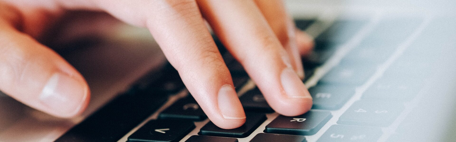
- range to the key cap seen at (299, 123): 181 mm
